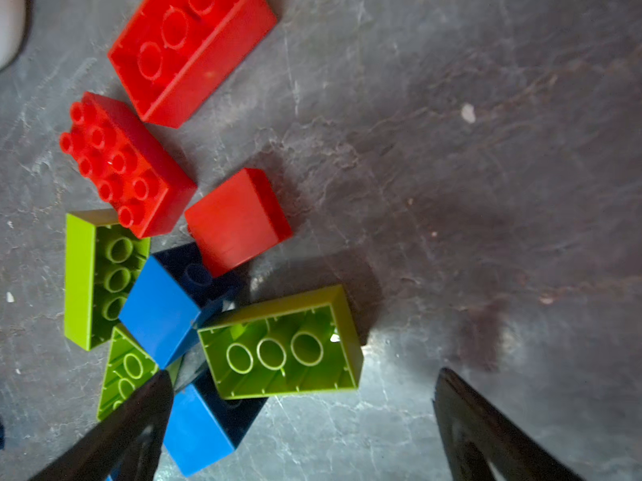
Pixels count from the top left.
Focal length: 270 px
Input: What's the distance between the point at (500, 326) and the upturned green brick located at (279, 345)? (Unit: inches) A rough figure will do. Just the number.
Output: 3
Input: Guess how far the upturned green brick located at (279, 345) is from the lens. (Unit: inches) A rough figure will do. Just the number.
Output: 5
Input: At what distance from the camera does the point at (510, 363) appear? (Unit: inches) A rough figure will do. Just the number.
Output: 4
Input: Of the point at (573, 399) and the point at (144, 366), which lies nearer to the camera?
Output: point at (573, 399)
